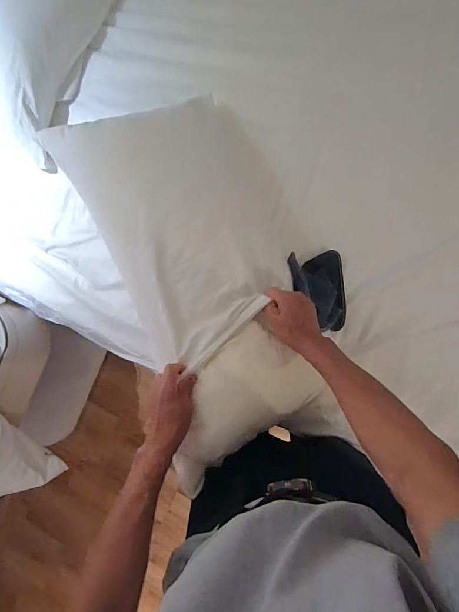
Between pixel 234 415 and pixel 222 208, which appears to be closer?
pixel 234 415

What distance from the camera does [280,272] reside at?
66.3 cm

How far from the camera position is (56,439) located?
56.03 inches

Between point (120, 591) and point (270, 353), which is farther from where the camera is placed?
point (270, 353)

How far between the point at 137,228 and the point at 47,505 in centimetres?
157.6

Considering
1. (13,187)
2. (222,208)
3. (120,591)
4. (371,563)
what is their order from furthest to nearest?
(13,187) → (222,208) → (120,591) → (371,563)

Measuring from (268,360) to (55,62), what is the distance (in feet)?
3.000

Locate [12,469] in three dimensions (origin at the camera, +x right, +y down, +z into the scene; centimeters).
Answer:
(-56.1, 42.3, 86.6)

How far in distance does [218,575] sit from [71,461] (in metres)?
1.418

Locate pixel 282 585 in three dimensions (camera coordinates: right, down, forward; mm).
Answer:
(44, 233, 279)

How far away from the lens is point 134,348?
2.779 ft

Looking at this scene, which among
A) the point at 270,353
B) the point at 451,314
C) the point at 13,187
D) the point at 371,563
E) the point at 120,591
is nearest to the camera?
the point at 371,563

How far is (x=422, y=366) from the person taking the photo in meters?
0.743

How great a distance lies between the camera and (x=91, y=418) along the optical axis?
1.481 metres

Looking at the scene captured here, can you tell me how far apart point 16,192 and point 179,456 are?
1.044 meters

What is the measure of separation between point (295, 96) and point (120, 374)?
124.4 cm

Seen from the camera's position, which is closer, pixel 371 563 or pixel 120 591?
pixel 371 563

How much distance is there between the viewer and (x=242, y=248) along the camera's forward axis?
24.24 inches

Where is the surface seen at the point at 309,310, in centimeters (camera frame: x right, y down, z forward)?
(13.5, 0.7, 56.7)

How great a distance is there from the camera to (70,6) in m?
0.837

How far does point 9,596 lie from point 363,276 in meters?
1.980

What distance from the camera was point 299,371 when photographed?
592 millimetres

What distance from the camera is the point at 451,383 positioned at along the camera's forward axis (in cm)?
72.0
